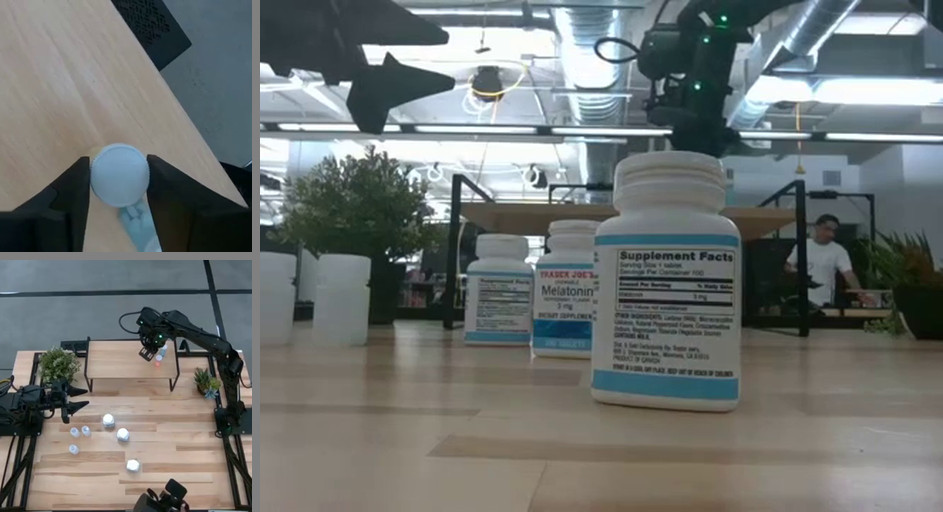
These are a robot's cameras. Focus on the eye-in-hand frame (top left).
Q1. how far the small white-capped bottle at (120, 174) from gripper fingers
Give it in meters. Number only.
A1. 0.017

